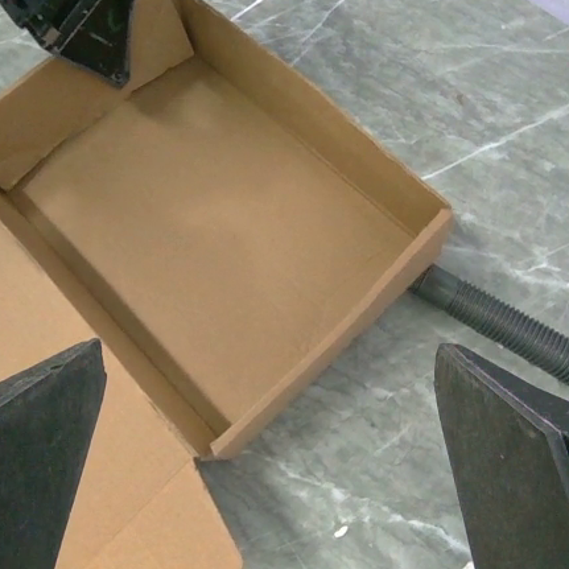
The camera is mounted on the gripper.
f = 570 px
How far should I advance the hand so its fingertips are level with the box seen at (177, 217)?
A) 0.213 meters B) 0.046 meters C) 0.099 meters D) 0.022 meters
A) 0.213 meters
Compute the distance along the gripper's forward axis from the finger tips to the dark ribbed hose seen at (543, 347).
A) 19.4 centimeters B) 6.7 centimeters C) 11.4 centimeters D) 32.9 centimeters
C) 11.4 centimeters
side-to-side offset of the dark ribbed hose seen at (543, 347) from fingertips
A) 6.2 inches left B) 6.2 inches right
B) 6.2 inches right
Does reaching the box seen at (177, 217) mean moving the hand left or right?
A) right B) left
B) left
